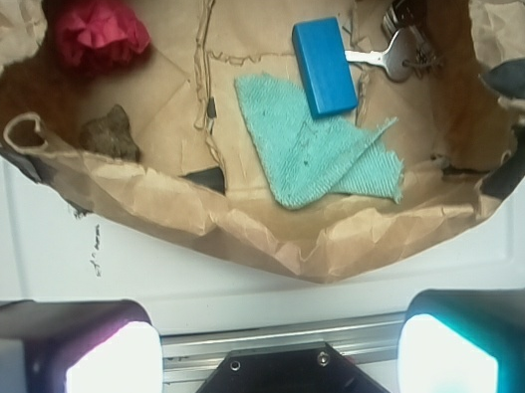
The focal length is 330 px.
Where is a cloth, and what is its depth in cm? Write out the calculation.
Pixel: (316, 145)
Endpoints: (253, 143), (385, 133)
Size in pixels = sqrt((385 - 253)^2 + (143 - 133)^2) = 132 px
True size: about 9.0 cm
Distance from the camera = focal length * true size / size in pixels = 330 * 9.0 / 132 = 22.5 cm
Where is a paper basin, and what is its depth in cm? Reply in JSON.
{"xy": [267, 245], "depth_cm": 10.0}
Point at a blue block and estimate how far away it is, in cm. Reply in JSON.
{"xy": [324, 67], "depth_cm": 21.3}
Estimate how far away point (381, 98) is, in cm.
22.5
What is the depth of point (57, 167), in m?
0.102
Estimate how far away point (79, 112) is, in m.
0.208
